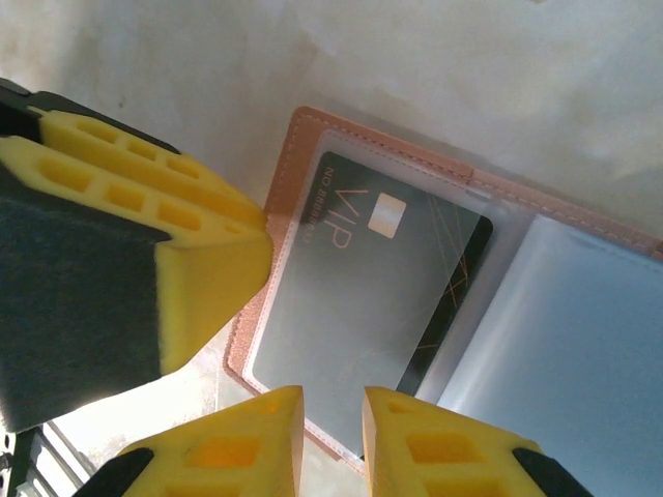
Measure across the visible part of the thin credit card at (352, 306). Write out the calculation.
True size ≈ 5.5 cm
Opposite edges: (281, 276), (441, 344)
Size in pixels = √((441 − 281)² + (344 − 276)²) = 174 px
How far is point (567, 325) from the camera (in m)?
0.094
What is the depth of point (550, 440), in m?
0.097
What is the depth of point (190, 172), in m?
0.123
